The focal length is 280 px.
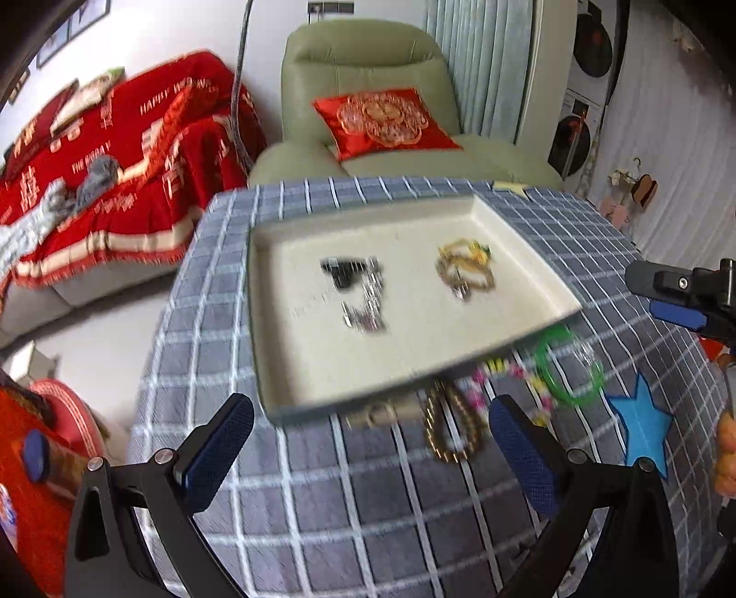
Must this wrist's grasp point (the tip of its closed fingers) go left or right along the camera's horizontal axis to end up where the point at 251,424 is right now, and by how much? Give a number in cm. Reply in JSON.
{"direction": "left", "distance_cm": 4.9}

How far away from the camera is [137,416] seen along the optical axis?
0.543 feet

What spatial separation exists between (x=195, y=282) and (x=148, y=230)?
2.333 ft

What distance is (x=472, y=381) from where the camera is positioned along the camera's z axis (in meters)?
0.203

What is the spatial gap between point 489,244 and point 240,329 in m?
0.290

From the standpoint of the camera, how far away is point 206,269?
0.275 meters

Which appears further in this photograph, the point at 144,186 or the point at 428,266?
the point at 144,186

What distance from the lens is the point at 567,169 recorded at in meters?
1.246

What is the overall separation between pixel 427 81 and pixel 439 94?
0.081m

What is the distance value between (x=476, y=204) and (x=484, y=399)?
0.261 m

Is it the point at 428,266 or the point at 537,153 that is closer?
the point at 428,266

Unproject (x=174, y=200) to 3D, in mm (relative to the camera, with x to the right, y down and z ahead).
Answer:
(-564, -327, 623)

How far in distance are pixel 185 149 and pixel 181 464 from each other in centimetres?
84.8

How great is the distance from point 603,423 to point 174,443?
35.5cm

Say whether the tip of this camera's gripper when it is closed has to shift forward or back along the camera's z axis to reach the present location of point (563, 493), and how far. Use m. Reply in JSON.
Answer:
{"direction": "back", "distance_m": 0.079}

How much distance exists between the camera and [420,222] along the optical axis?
1.112ft

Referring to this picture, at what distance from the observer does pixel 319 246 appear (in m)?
0.301

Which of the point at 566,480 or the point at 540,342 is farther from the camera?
the point at 540,342

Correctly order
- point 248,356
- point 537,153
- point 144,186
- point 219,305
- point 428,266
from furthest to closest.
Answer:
point 537,153 → point 144,186 → point 428,266 → point 219,305 → point 248,356

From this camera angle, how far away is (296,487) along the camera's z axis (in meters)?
0.154

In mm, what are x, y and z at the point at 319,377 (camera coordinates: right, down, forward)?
(-38, 46, 204)

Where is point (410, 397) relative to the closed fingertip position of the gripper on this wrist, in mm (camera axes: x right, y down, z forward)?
(28, 24, 65)

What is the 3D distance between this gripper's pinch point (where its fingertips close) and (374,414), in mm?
64

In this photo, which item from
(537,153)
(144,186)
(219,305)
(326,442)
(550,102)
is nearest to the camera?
(326,442)

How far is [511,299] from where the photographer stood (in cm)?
26.1

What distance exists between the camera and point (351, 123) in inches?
30.15

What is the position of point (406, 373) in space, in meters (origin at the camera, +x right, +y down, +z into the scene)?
(0.026, 0.044, 0.208)
